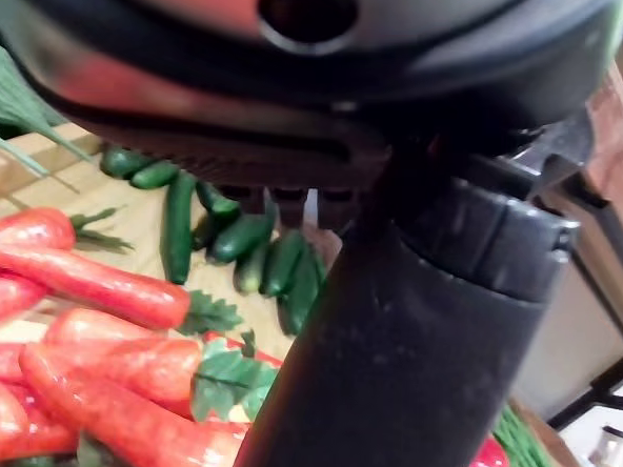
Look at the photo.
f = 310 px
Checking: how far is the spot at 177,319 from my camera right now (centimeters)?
Its depth is about 28.0 cm.

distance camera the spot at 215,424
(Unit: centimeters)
It's 18.5 cm away.

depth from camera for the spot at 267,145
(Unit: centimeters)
The depth is 5.7 cm.

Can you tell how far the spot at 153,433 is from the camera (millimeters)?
Somewhere near 161 mm.

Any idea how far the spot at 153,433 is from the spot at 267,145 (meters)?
They're about 0.175 m apart.

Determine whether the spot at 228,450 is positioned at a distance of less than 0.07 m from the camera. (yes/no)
No.

